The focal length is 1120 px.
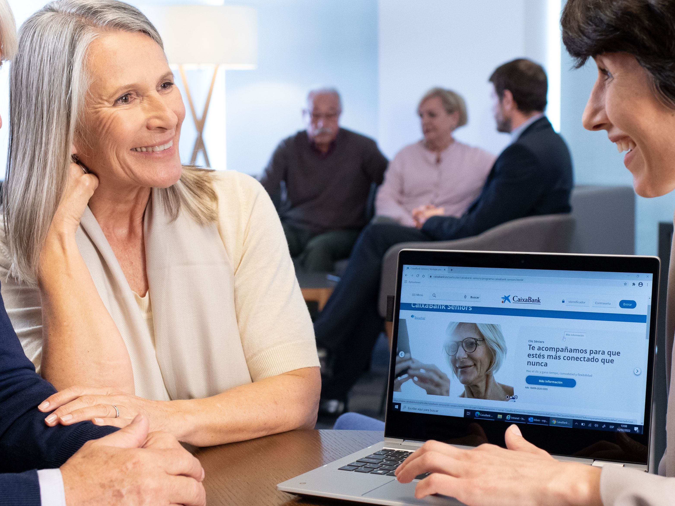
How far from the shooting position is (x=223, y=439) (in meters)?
1.66

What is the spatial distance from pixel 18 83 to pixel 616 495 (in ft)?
4.16

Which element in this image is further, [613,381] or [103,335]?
[103,335]

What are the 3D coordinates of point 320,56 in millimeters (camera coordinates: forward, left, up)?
(7823, 121, 1378)

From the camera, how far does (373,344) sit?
16.6 ft

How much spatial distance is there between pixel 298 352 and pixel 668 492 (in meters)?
0.85

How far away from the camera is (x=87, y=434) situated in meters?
1.46

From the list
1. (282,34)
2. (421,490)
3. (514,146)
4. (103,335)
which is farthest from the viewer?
(282,34)

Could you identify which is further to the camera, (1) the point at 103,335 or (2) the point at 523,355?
(1) the point at 103,335

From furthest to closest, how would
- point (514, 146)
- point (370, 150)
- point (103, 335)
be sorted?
point (370, 150) > point (514, 146) > point (103, 335)

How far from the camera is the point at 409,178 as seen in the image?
6.35 metres

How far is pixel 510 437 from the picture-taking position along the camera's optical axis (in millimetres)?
1344

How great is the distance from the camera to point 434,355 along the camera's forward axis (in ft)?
4.94

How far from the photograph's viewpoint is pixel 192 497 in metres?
1.26

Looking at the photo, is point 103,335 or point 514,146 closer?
point 103,335

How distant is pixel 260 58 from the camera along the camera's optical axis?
26.9 ft

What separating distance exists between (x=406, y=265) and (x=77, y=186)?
2.11 feet

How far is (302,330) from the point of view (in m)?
1.92

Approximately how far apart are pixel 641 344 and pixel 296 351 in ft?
2.20

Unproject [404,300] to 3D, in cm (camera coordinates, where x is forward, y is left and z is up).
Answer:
(153, -9, -6)

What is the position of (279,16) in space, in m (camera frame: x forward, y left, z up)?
(8.08, 0.42, 1.71)

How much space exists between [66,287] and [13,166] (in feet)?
0.85

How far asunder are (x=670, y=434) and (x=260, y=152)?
6936 millimetres
